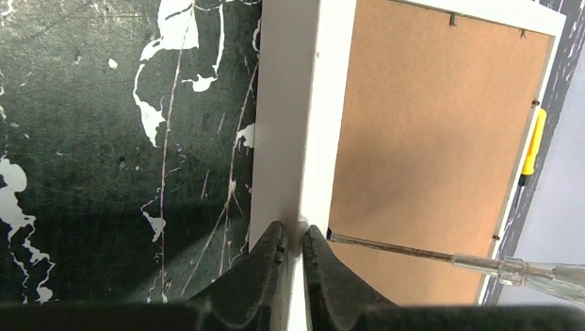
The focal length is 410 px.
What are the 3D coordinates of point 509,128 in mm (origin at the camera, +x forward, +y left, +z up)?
(331, -178, 30)

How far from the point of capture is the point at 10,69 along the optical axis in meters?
0.090

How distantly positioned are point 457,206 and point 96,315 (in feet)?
0.974

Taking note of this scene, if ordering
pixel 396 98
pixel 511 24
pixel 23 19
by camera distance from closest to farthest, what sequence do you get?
pixel 23 19, pixel 396 98, pixel 511 24

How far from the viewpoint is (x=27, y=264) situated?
0.103 metres

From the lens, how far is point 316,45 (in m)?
0.124

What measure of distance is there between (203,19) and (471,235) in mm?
298

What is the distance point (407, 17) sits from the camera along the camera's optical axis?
16.9 cm

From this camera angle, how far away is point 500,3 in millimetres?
233

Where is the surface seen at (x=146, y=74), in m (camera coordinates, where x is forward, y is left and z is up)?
(0.113, 0.040, 0.025)

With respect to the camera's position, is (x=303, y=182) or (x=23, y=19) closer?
(x=23, y=19)

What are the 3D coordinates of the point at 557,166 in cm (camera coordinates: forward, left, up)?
(68.7, -45.6, -0.2)

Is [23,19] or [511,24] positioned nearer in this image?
[23,19]

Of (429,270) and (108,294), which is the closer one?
(108,294)

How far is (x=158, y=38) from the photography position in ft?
0.371

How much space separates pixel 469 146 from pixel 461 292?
0.523 feet

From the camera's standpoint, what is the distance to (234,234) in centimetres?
15.7

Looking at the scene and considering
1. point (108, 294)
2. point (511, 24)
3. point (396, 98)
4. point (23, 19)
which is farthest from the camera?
point (511, 24)

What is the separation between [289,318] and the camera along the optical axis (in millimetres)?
159

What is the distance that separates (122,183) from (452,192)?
0.229 meters

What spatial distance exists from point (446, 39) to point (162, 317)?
0.669ft

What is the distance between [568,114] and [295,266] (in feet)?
2.304

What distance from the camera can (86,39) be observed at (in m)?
0.100
